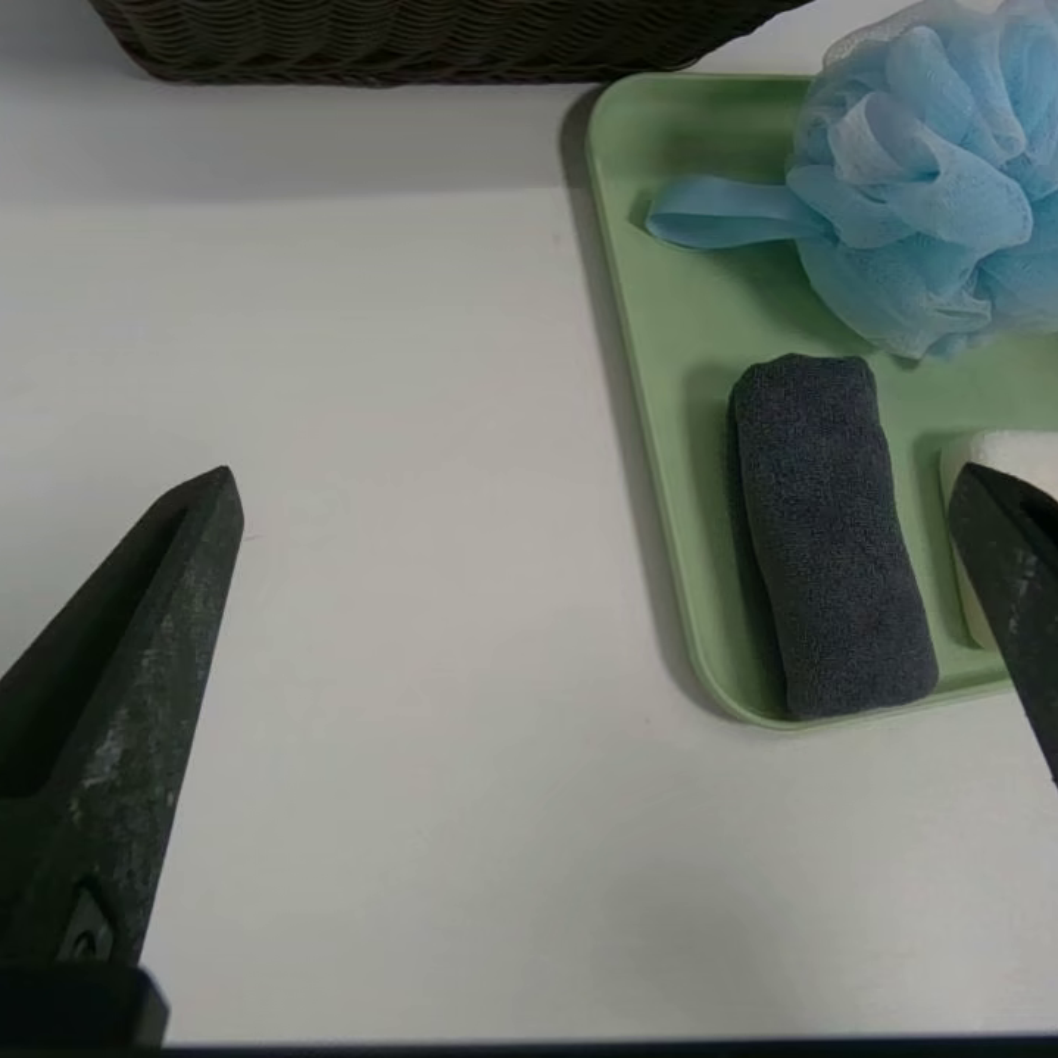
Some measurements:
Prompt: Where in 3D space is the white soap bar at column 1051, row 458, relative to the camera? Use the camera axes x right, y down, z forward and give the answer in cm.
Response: (20.8, -2.5, 36.7)

